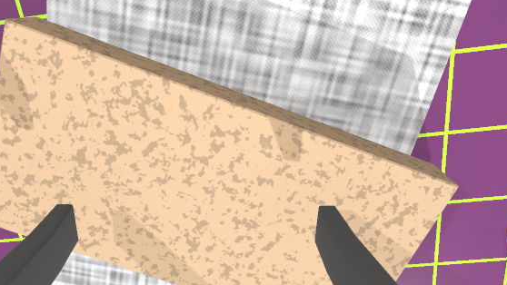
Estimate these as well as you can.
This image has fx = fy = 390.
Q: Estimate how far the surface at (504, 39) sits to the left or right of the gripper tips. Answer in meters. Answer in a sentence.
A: Seen from the wrist camera, the surface at (504, 39) is offset from the fingertips by 0.149 meters right.
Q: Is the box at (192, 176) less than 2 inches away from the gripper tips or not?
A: yep
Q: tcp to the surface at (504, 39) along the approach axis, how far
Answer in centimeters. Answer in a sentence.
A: For the fingertips to be even with the surface at (504, 39), the arm must advance 4.4 centimeters.
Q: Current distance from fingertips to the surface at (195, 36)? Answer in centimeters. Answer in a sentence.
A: The gap between the jaw tips and the surface at (195, 36) is about 9.2 centimeters.
